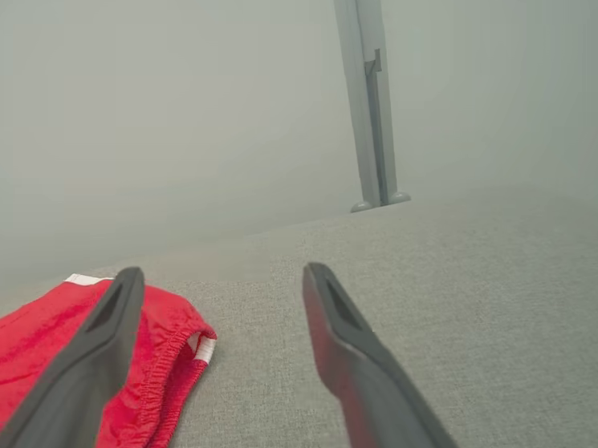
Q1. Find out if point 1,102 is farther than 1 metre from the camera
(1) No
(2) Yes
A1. 1

